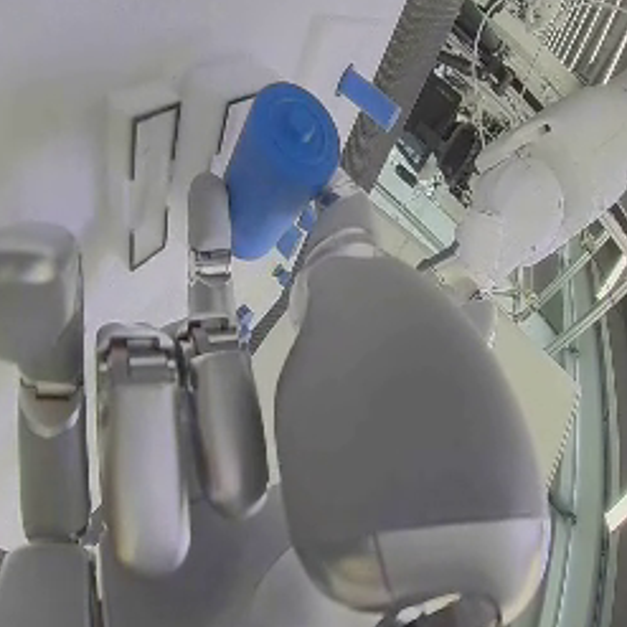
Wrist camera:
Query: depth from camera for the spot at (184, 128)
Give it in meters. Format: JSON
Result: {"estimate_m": 0.098}
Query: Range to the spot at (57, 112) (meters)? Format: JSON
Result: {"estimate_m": 0.066}
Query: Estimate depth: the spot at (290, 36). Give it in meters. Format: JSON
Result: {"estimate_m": 0.137}
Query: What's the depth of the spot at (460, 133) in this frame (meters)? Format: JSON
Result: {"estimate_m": 1.596}
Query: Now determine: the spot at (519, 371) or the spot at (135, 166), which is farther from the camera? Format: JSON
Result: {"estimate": "spot at (519, 371)"}
